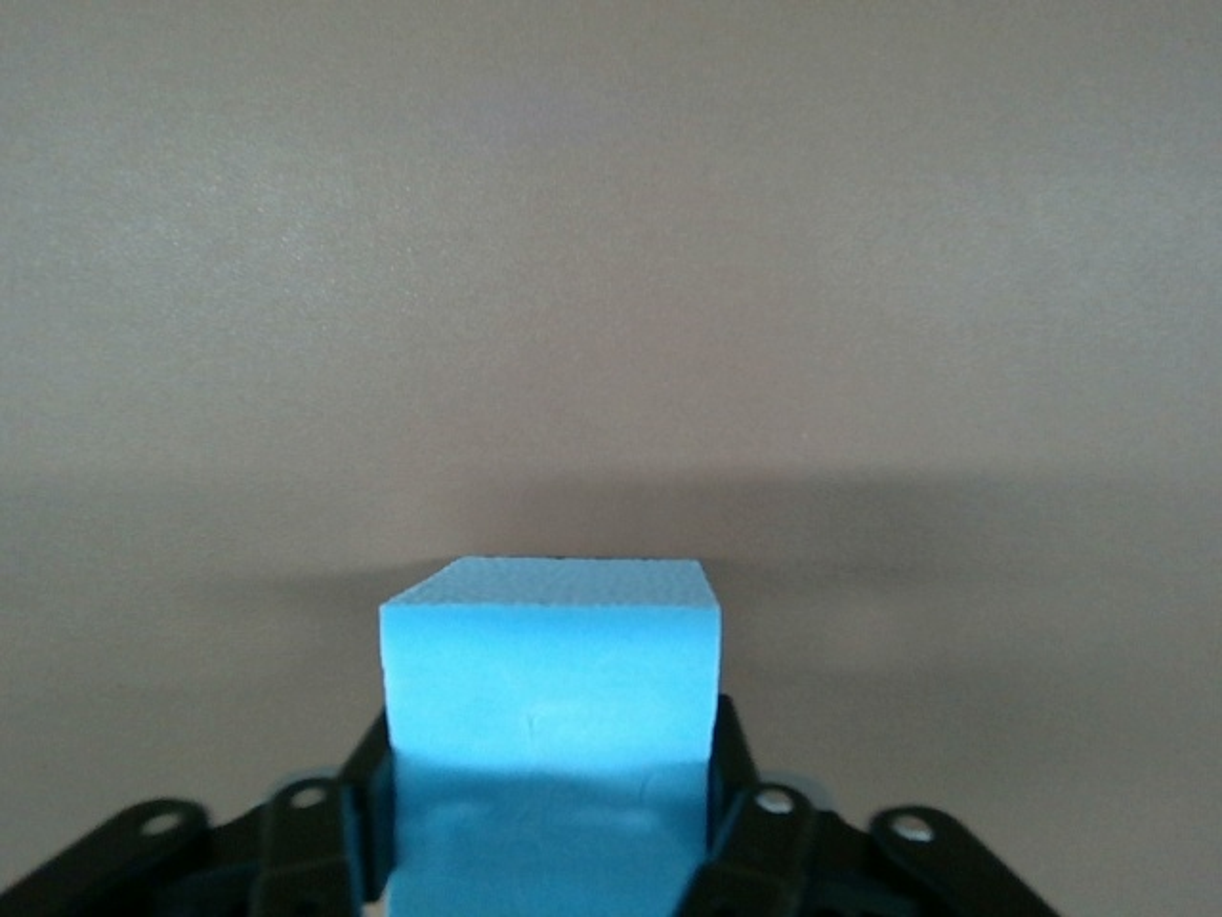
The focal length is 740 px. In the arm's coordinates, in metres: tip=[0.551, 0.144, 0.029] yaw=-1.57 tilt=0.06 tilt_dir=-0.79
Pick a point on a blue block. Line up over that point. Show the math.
Blue block: pixel (554, 682)
Spot straight below the gripper: (567, 730)
Error right in the picture ≈ -0.001 m
Error up in the picture ≈ 0.025 m
Picture right, in the arm's axes = (cos(yaw), sin(yaw)) = (cos(-1.57), sin(-1.57)) = (0.001, -1.000)
Picture up, in the arm's axes = (-sin(yaw), cos(yaw)) = (1.000, 0.001)
Move = error right × picture right + error up × picture up = -0.001 × (0.001, -1.000) + 0.025 × (1.000, 0.001) = (0.025, 0.001) m
Target = tip + move = (0.551, 0.144) + (0.025, 0.001) = (0.576, 0.145) m
Length of the move = √(0.025² + 0.001²) = 0.025 m
Lined up before the move (within 0.02 m)? 0.025 ≥ 0.02, so no
